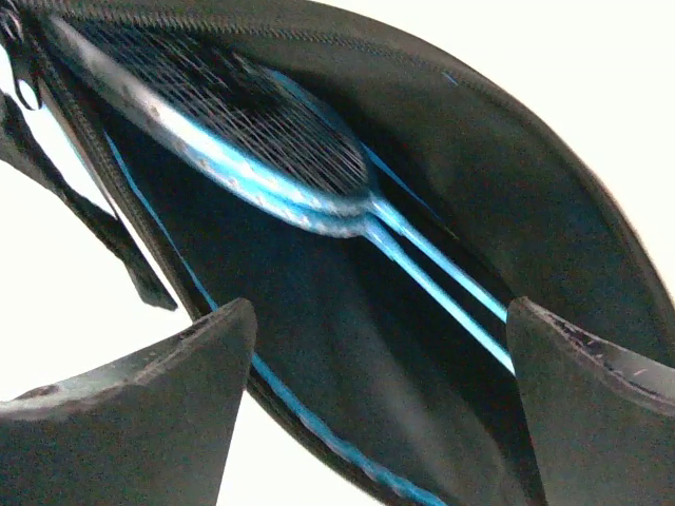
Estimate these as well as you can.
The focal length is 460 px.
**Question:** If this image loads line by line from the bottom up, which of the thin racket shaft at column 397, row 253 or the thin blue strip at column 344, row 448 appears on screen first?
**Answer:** the thin blue strip

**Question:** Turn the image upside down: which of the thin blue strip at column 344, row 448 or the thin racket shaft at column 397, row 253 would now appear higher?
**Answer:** the thin blue strip

